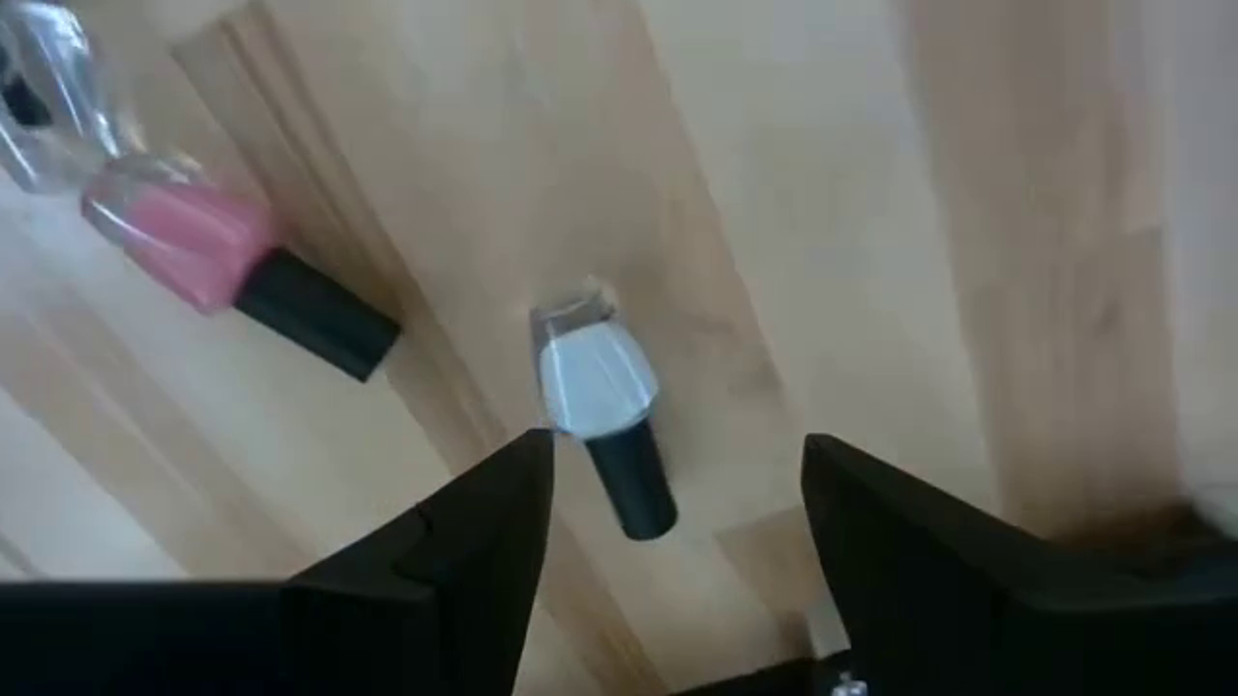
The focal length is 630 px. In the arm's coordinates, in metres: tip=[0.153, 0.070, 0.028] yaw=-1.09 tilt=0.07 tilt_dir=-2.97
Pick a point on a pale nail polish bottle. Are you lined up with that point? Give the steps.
Pale nail polish bottle: at (604, 410)
Spot straight below the gripper: (667, 354)
Gap right in the image ≈ -0.014 m
Gap up in the image ≈ -0.005 m
Image right, in the arm's axes = (cos(yaw), sin(yaw)) = (cos(-1.09), sin(-1.09)) = (0.462, -0.887)
Image up, in the arm's axes = (-sin(yaw), cos(yaw)) = (0.887, 0.462)
Move = gap right × image right + gap up × image up = -0.014 × (0.462, -0.887) + (-0.005) × (0.887, 0.462) = (-0.011, 0.010) m
New position = tip + move = (0.153, 0.070) + (-0.011, 0.010) = (0.142, 0.080) m
Distance to move = √((-0.011)² + 0.010²) = 0.015 m
Lined up (within 0.02 m)? 0.015 < 0.02, so yes
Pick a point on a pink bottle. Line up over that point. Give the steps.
Pink bottle: at (213, 261)
Spot straight below the gripper: (667, 354)
Gap right in the image ≈ -0.091 m
Gap up in the image ≈ 0.028 m
Image right, in the arm's axes = (cos(yaw), sin(yaw)) = (cos(-1.09), sin(-1.09)) = (0.462, -0.887)
Image up, in the arm's axes = (-sin(yaw), cos(yaw)) = (0.887, 0.462)
Move = gap right × image right + gap up × image up = -0.091 × (0.462, -0.887) + 0.028 × (0.887, 0.462) = (-0.017, 0.094) m
New position = tip + move = (0.153, 0.070) + (-0.017, 0.094) = (0.136, 0.164) m
Distance to move = √((-0.017)² + 0.094²) = 0.096 m
Lined up to begin with (within 0.02 m)? 0.096 ≥ 0.02, so no
